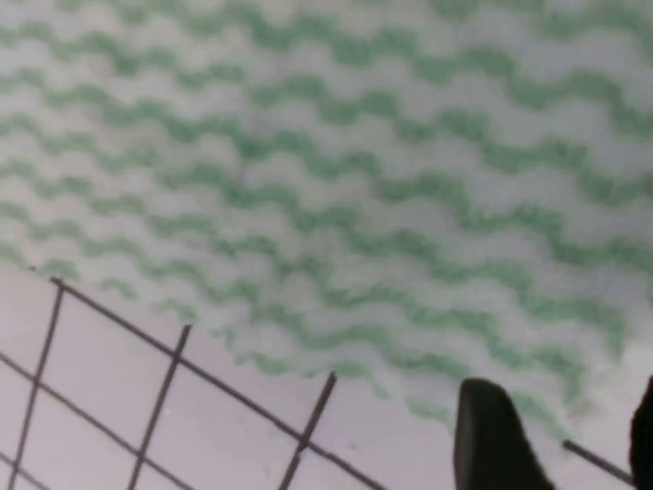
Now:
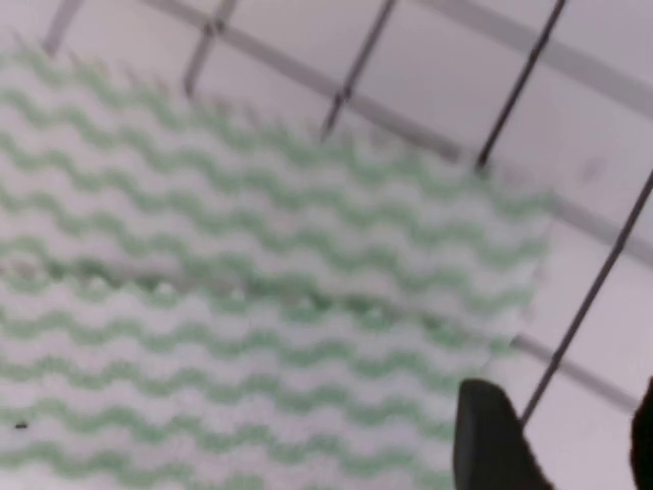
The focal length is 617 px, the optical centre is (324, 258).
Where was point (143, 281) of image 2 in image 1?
out of view
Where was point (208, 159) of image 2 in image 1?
out of view
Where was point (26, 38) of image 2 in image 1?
out of view
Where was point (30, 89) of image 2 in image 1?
out of view
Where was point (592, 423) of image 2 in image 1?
out of view
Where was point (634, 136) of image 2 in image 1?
out of view
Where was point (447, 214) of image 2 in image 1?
out of view
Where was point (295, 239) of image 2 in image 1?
out of view
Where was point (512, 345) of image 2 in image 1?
out of view
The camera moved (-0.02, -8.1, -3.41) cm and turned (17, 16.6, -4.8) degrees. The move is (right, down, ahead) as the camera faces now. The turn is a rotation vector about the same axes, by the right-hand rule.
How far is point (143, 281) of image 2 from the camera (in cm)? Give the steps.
In image 1: out of view, so can't triangulate
Depth ≈ 19.9 cm
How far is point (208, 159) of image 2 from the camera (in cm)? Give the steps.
In image 1: out of view, so can't triangulate
Depth ≈ 20.1 cm
